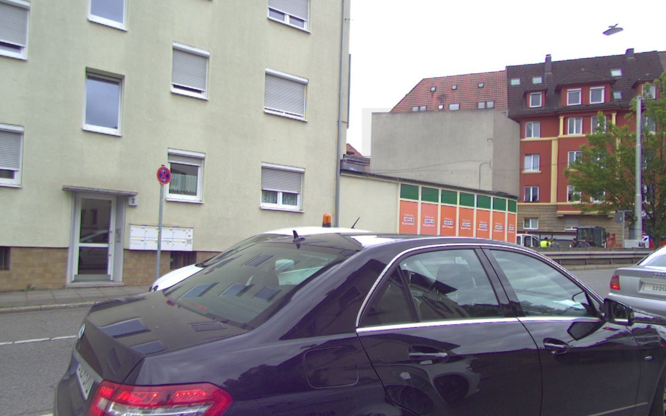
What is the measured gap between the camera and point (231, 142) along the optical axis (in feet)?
44.1

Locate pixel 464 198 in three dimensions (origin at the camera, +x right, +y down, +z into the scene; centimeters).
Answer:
(565, -39, 2005)

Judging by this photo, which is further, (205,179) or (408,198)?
(408,198)

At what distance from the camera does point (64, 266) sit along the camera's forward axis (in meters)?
10.6

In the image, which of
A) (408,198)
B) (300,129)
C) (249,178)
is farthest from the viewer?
(408,198)

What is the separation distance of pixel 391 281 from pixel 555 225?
50.1m

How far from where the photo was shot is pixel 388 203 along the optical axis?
685 inches

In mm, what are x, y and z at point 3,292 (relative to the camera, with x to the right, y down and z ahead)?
(-7281, 1800, 9366)

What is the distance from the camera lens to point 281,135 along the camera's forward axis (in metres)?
14.5

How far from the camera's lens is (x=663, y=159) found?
26.4 meters

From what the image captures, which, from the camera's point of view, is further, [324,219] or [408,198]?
[408,198]

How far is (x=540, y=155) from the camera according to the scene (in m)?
49.3

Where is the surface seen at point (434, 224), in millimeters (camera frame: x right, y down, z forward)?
(4118, 650, 18868)

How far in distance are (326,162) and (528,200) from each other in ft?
129

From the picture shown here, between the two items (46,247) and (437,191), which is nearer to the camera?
(46,247)

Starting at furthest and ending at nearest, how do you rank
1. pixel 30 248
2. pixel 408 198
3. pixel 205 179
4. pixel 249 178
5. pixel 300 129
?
1. pixel 408 198
2. pixel 300 129
3. pixel 249 178
4. pixel 205 179
5. pixel 30 248

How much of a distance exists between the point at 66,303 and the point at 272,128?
26.0ft

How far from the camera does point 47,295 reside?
9082 millimetres

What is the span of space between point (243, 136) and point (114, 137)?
3735 mm

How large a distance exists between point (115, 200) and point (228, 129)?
12.5 feet

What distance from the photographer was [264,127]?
14205 mm

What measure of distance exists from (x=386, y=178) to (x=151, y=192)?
8.83 metres

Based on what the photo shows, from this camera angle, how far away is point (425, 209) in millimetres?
18567
